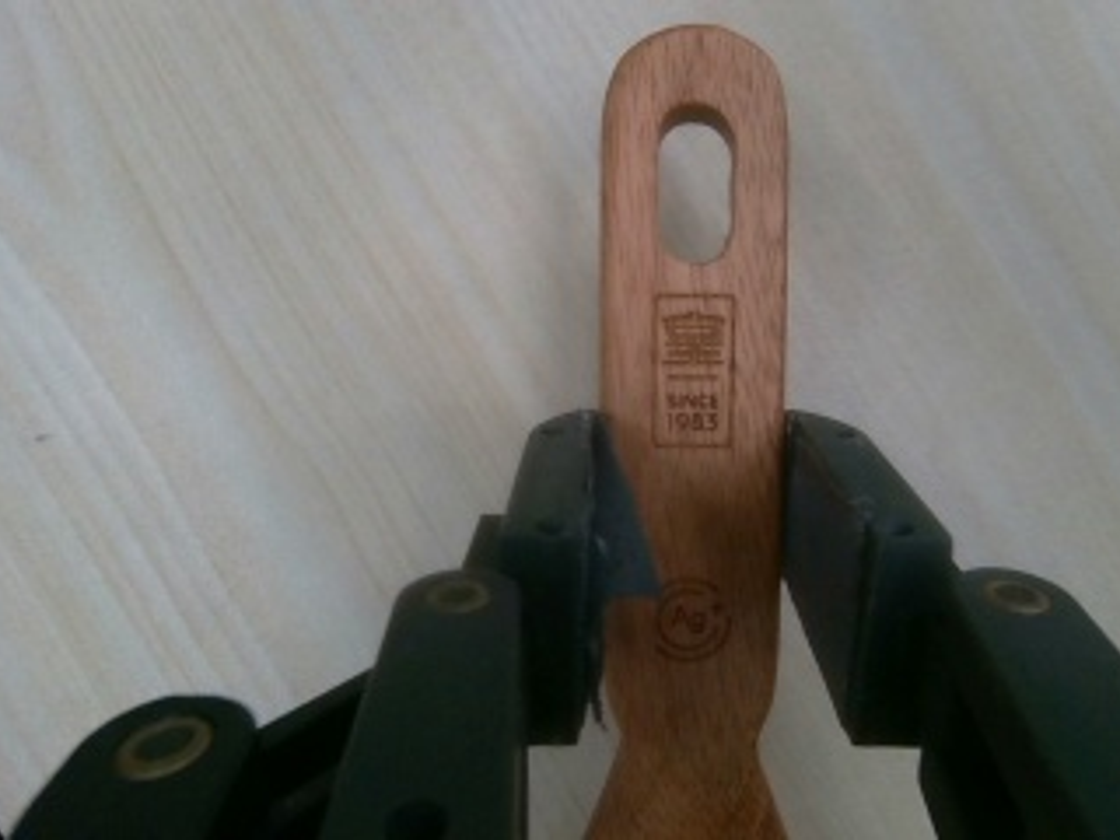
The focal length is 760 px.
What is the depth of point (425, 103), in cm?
13.2
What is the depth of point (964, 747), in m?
0.066
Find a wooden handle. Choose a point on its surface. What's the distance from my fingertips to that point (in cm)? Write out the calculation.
Where the fingertips would meet: at (678, 464), depth ≈ 11.2 cm
Wooden handle: at (694, 316), depth ≈ 9.0 cm
Forward = object depth - fingertip depth = 9.0 - 11.2 = -2.2 cm
Right of the fingertips ≈ 0.0 cm
Down from the fingertips ≈ -1.9 cm
Total distance = √(forward² + right² + down²) = √((-2.2)² + 0.0² + (-1.9)²) = 2.9 cm
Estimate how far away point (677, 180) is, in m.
0.130
